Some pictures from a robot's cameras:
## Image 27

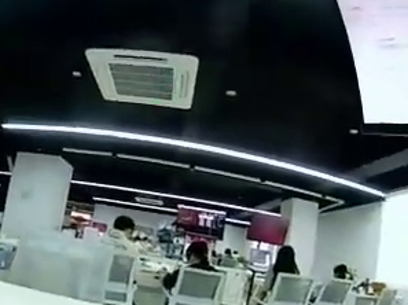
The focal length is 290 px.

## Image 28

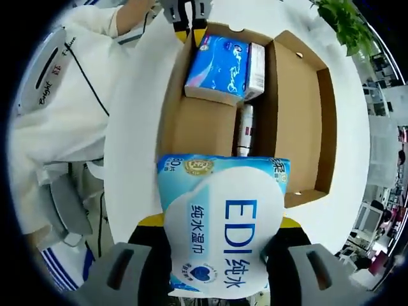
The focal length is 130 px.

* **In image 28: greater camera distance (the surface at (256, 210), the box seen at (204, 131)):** The box seen at (204, 131)
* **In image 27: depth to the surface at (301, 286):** 2.45 m
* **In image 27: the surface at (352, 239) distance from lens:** 4.61 m
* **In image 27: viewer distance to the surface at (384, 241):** 4.13 m
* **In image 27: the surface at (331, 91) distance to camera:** 2.63 m
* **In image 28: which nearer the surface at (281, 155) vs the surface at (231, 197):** The surface at (231, 197)
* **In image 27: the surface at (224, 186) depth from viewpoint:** 4.78 m
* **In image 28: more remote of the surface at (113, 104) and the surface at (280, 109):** The surface at (113, 104)
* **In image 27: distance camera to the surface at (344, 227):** 4.87 m
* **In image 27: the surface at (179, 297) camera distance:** 2.38 m
